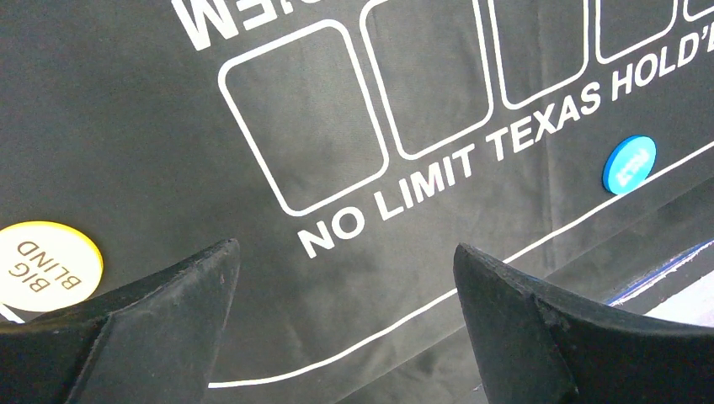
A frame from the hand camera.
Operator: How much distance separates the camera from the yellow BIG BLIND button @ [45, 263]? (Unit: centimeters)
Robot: ~18.0 cm
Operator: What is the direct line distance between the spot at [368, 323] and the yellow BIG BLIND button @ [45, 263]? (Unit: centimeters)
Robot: ~20.2 cm
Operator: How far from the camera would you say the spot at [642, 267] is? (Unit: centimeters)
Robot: ~37.7 cm
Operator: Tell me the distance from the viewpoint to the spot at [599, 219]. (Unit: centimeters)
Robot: ~32.1 cm
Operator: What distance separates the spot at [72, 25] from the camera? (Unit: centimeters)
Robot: ~15.1 cm
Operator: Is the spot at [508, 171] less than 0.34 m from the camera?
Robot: Yes
